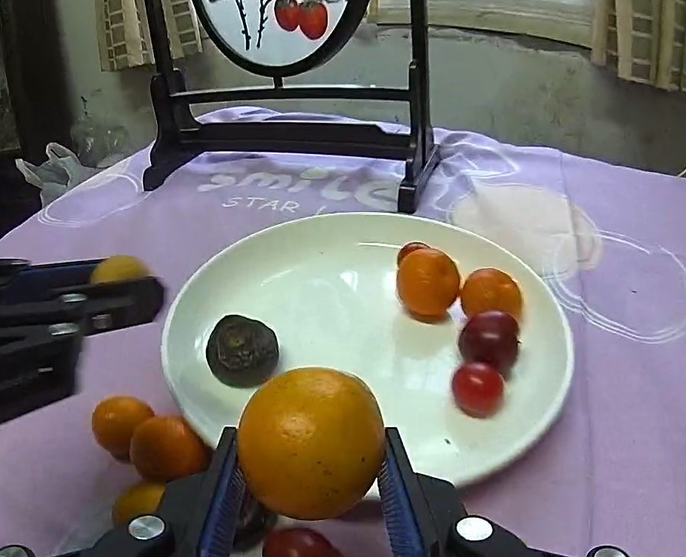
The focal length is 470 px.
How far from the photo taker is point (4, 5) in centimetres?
103.1

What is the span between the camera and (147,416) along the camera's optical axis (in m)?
0.238

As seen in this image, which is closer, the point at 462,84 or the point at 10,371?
the point at 10,371

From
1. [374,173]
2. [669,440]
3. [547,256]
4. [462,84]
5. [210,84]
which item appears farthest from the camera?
[210,84]

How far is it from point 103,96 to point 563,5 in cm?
143.8

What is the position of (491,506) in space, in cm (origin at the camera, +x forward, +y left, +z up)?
(20.6, -7.7, -11.3)

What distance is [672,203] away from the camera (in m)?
0.441

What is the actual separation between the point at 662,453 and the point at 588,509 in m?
0.064

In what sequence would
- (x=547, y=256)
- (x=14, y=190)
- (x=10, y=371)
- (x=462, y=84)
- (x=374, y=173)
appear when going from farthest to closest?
1. (x=14, y=190)
2. (x=462, y=84)
3. (x=374, y=173)
4. (x=547, y=256)
5. (x=10, y=371)

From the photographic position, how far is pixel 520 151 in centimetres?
55.2

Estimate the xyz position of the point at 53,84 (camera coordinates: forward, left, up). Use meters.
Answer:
(1.330, 1.010, 0.728)

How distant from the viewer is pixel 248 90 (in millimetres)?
532

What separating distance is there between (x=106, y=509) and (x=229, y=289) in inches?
7.05

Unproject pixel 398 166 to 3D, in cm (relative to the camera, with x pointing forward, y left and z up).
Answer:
(55.5, -6.8, 13.7)

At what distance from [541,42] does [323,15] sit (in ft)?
2.332

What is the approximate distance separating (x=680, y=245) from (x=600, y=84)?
2.307 feet

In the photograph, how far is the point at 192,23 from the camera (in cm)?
107.3

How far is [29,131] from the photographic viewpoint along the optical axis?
1280 millimetres

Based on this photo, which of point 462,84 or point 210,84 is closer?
point 462,84

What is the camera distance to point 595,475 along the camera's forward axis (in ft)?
0.690

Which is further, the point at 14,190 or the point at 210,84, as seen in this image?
the point at 14,190

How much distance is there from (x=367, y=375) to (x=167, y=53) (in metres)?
0.516

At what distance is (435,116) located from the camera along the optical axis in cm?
109.2
